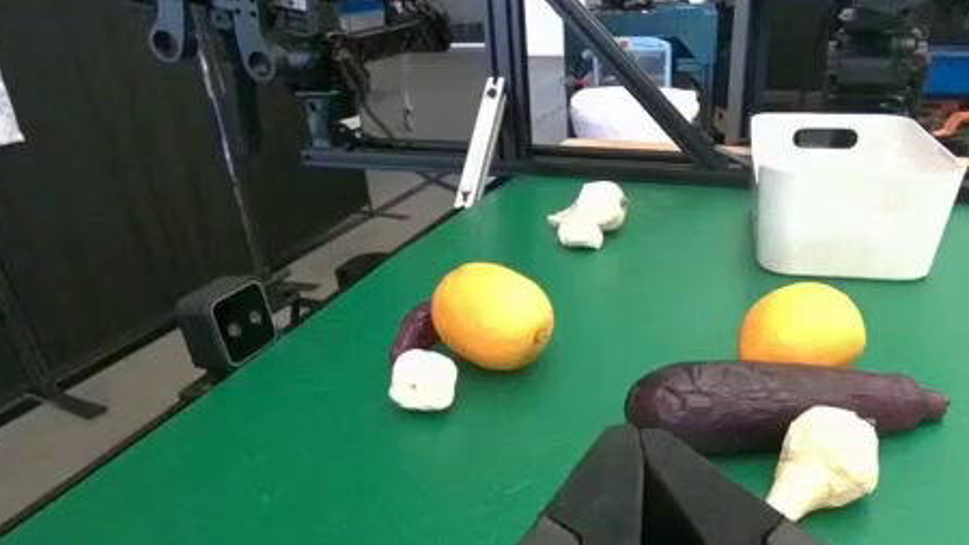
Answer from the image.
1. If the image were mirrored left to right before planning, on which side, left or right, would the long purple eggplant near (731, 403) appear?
left
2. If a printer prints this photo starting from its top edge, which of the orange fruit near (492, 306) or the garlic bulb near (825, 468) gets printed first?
the orange fruit
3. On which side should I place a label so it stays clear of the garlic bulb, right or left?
left
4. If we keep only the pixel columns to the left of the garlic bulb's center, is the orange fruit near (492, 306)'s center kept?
yes
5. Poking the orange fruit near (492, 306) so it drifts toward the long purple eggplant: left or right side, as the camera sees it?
left
